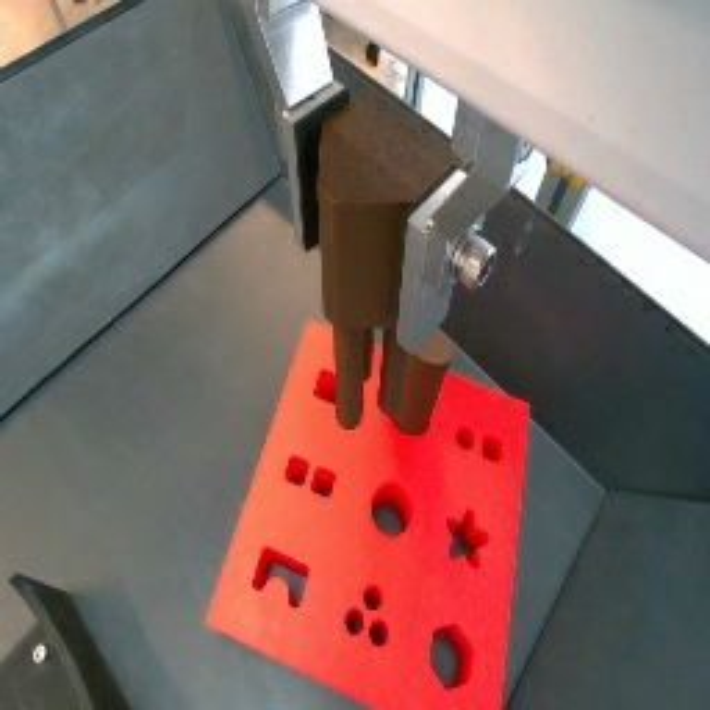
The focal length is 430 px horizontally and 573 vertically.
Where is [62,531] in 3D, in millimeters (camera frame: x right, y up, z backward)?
(-271, -126, -409)

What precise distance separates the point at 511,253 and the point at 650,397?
15.0 cm

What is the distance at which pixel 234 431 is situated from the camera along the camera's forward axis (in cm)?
45.3

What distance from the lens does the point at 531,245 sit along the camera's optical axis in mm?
394

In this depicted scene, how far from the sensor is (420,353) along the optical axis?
31.9cm

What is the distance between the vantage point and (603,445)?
420 millimetres

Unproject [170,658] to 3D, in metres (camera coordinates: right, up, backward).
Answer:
(-0.152, -0.197, -0.371)

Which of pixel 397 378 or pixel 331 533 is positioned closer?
pixel 397 378

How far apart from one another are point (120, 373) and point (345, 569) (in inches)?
11.78

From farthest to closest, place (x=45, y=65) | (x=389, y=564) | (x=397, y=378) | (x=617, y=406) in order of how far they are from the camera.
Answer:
(x=45, y=65), (x=617, y=406), (x=389, y=564), (x=397, y=378)

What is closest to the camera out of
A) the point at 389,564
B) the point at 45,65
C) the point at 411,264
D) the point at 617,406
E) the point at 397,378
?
the point at 411,264

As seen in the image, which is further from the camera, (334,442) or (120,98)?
(120,98)

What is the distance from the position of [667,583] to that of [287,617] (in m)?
0.308

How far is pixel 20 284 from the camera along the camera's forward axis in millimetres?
448

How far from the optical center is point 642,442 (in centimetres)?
38.8

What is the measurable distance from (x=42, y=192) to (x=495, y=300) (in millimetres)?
483

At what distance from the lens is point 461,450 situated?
39.7 cm

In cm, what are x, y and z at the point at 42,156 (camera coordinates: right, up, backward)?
(-32.2, 15.8, -45.4)

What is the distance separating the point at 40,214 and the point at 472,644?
52.2 cm

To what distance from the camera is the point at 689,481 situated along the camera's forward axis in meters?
0.372

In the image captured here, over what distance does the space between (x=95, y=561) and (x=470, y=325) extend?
1.367 ft

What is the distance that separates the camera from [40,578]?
0.392 metres

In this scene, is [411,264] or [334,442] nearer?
[411,264]
